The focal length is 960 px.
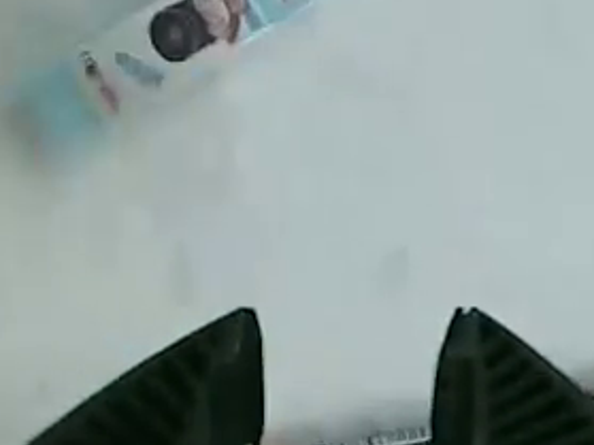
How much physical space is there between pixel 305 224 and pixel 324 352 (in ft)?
0.100

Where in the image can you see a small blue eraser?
[177, 35]

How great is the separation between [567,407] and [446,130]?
109 mm

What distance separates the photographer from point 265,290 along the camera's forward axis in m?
0.215

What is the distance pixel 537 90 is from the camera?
0.697 feet

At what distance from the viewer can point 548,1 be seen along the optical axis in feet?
0.684

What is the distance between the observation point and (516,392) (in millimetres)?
115

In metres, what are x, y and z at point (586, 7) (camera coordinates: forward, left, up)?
(0.210, -0.064, 0.047)

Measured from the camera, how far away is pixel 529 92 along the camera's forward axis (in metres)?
0.212

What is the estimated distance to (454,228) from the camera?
0.710ft

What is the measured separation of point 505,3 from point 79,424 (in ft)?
0.455

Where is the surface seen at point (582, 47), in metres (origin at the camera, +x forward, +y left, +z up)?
(0.212, -0.063, 0.039)

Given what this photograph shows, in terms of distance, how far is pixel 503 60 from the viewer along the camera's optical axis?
21.0 centimetres

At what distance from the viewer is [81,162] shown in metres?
0.206

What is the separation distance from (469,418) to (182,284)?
104mm
